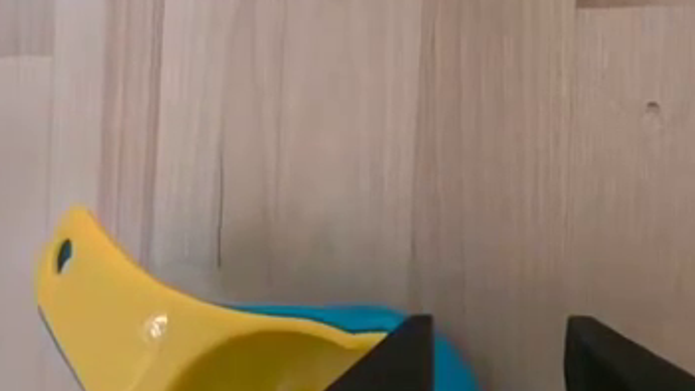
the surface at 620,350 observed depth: 85 mm.
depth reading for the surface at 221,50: 228 mm.
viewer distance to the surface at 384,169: 202 mm.
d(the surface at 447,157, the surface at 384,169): 21 mm.
